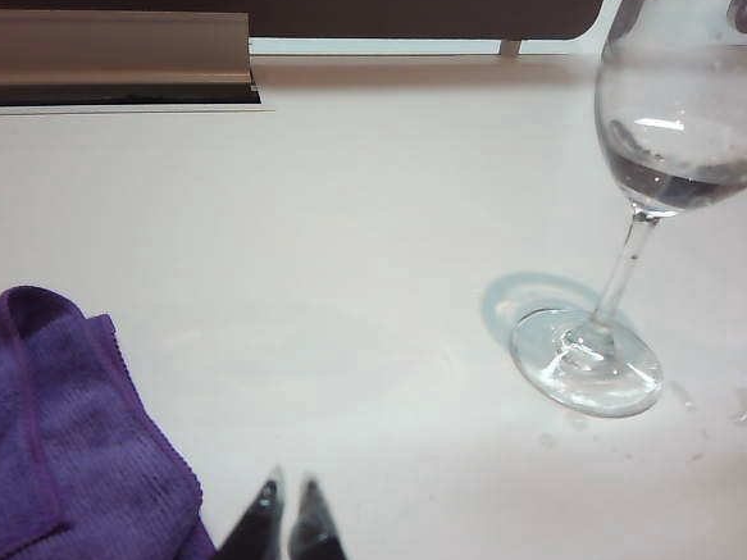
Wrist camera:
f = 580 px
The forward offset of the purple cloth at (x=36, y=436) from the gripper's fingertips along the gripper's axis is 0.102m.
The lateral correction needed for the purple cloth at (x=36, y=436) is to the left.
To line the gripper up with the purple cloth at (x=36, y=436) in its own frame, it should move 0.113m to the left and 0.088m down.
